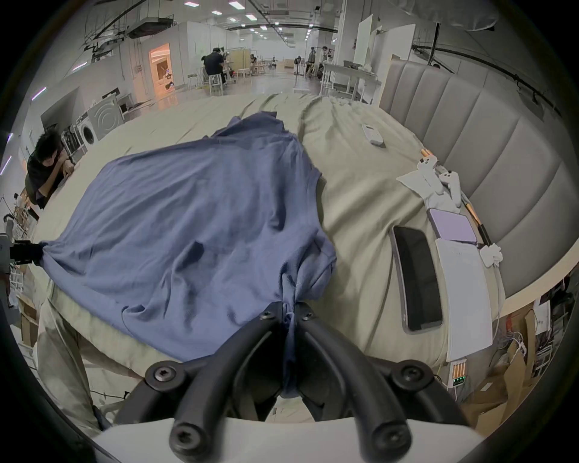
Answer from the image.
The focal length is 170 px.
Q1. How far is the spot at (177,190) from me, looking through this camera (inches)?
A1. 10.6 inches

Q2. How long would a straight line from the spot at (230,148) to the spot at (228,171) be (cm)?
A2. 8.8 centimetres

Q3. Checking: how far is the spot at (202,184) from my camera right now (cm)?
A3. 27.9 centimetres

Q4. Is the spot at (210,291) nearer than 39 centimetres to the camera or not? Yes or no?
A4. Yes

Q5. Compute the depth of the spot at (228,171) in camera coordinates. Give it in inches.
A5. 11.9 inches

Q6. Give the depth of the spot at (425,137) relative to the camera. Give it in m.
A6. 0.467 metres

